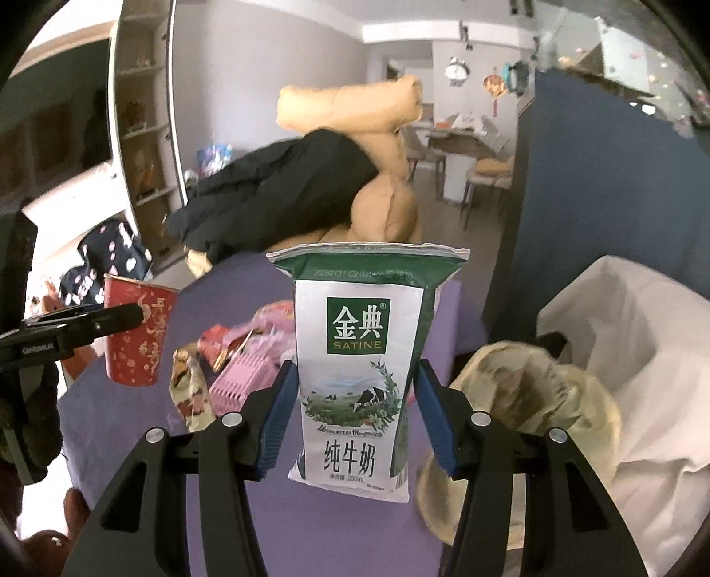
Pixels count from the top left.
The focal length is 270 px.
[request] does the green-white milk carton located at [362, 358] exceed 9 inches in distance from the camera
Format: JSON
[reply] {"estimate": false}
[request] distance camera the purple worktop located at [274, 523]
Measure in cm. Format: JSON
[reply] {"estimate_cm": 16.7}
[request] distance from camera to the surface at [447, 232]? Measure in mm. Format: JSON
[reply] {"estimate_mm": 2092}
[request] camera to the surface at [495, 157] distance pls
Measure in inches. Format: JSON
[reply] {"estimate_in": 81.4}
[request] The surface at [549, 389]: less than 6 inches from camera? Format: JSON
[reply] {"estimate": false}
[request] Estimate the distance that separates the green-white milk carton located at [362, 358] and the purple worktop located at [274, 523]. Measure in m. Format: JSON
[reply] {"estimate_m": 0.190}
